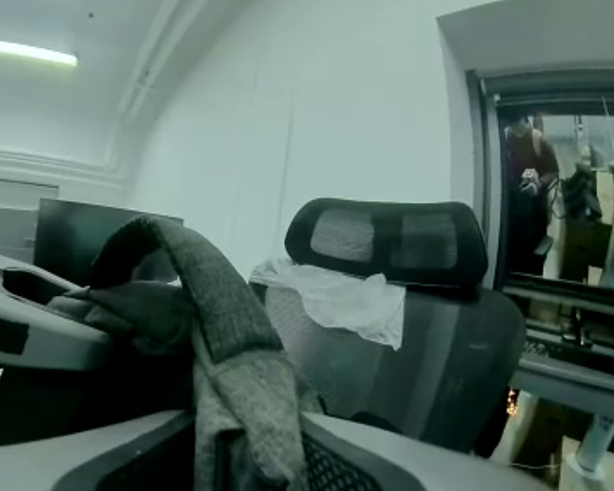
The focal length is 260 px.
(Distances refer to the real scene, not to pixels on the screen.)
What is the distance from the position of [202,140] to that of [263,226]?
1.026 meters

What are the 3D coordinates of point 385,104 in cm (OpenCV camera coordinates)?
(22.7, -39.3, 71.2)

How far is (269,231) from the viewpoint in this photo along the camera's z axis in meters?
0.989

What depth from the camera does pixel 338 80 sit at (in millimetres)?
846

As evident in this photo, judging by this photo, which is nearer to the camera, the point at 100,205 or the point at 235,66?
the point at 100,205

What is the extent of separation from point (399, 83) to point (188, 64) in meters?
2.594

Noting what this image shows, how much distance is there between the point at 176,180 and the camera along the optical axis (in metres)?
1.920

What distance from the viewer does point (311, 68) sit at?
0.955 meters

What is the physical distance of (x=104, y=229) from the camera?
856 mm

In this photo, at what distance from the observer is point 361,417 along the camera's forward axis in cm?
42.1

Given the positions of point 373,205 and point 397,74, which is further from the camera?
point 397,74

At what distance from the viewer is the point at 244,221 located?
3.697 feet

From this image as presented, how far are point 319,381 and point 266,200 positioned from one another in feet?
2.435

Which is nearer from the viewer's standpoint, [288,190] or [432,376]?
[432,376]

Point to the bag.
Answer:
(233, 438)

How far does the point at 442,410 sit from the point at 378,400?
110 mm

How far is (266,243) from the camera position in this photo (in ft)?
3.254

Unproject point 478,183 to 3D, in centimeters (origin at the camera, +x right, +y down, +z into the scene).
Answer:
(47.4, -17.8, 69.3)
